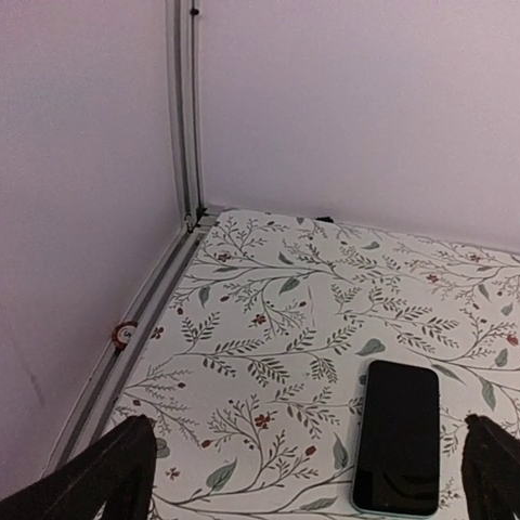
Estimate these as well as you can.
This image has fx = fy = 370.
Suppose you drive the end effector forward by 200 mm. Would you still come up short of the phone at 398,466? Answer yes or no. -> No
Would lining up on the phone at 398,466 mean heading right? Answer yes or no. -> Yes
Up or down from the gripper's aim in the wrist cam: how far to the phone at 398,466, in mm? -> The phone at 398,466 is 173 mm down.
